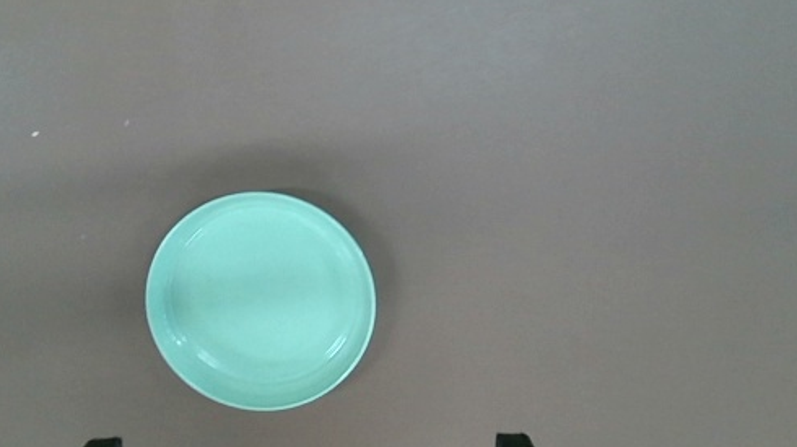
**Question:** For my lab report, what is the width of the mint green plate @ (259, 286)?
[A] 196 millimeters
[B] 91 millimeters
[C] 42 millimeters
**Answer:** [A]

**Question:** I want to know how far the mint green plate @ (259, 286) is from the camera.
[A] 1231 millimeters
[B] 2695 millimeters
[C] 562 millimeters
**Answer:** [C]

